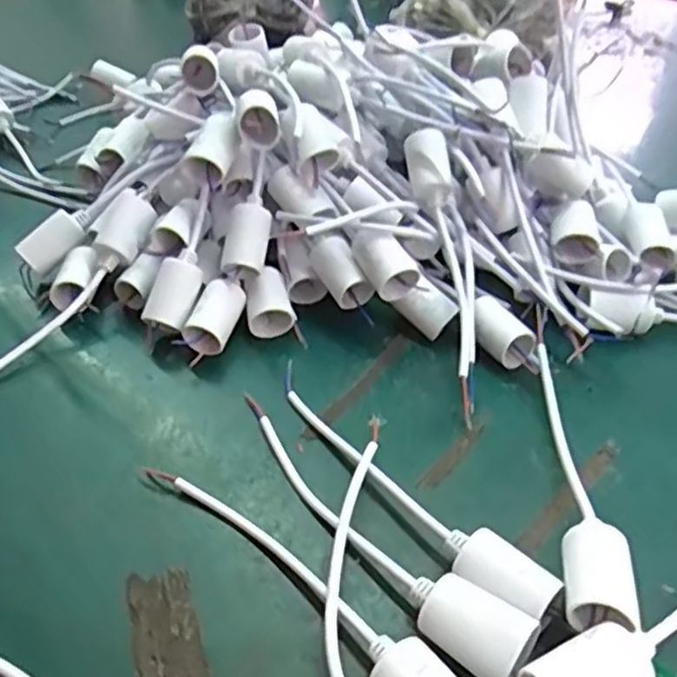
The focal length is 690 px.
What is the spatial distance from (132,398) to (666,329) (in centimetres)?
35.1

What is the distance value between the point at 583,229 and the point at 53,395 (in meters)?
0.352

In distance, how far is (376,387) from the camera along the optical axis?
1.373 feet

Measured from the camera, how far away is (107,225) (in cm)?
47.8

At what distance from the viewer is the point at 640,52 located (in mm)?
891

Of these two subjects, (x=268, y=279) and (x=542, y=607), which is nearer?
(x=542, y=607)

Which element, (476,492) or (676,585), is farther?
(476,492)

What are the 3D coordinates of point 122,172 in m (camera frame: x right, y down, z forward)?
(-0.163, -0.126, 0.519)

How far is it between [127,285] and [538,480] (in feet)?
0.946

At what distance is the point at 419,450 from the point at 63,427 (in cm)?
20.4

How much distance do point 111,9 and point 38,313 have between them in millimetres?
966

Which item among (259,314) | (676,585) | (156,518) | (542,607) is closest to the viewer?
(542,607)

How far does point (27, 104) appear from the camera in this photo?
29.62 inches

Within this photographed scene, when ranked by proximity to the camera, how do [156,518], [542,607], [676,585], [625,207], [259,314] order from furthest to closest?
[625,207] > [259,314] > [156,518] > [676,585] > [542,607]

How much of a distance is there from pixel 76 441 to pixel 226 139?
21.2cm

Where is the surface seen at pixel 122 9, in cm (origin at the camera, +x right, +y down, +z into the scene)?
(-38.5, -58.6, 122.5)

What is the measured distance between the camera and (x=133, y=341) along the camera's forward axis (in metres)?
0.466

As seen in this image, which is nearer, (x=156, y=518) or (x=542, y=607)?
(x=542, y=607)

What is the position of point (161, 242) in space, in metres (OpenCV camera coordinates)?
(-0.119, -0.065, 0.464)

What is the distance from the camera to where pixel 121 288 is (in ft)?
1.518

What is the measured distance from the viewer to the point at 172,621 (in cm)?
30.6

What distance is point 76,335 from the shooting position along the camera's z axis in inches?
18.12

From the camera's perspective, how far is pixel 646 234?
49.2 cm
